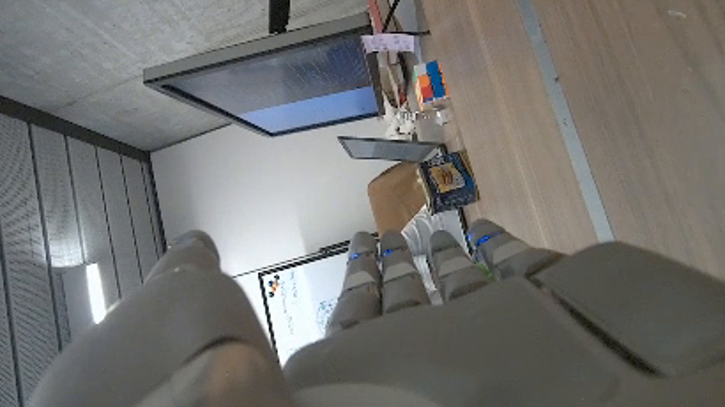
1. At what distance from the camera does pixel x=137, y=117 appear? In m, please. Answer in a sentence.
I'd say 2.01 meters.
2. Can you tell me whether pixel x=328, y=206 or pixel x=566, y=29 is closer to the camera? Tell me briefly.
Pixel x=566, y=29, it seems.
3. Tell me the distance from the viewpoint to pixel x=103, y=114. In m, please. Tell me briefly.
1.86 meters.
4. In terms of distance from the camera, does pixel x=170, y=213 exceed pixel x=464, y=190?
Yes
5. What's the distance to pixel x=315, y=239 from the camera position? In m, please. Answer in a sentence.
I'd say 2.33 meters.
